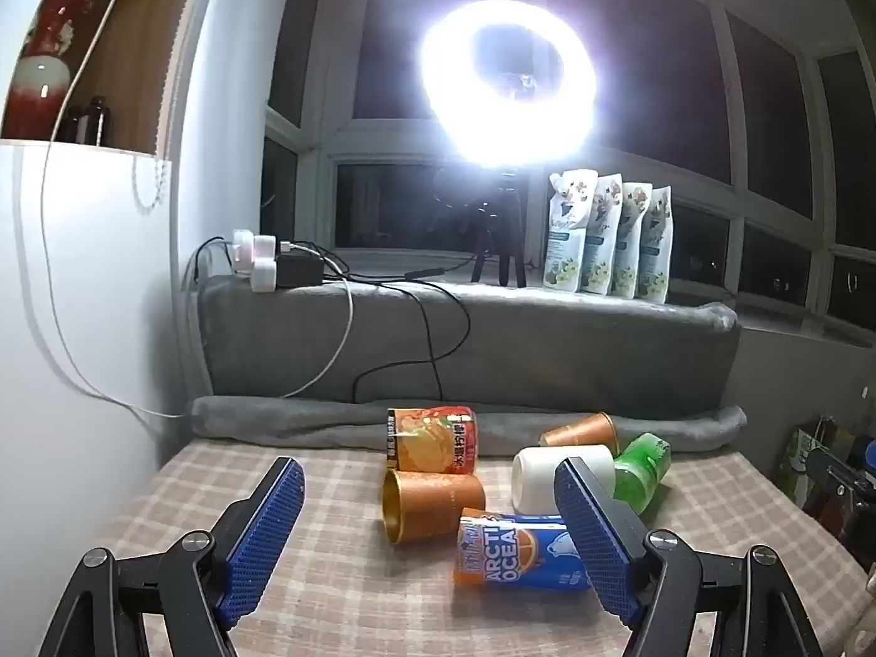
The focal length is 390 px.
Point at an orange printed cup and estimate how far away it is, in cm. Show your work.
Position in the image: (435, 441)
Opposite edges: (387, 440), (476, 440)
Apparent span = 476 − 387 = 89 px
Physical span ≈ 9.3 cm
Depth = focal length × physical span ÷ apparent span = 390 × 9.3 ÷ 89 = 40.8 cm
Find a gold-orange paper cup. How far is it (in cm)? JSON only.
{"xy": [421, 506], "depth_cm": 31.3}
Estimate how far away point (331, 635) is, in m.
0.23
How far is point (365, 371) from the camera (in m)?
0.51
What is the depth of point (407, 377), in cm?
51.0
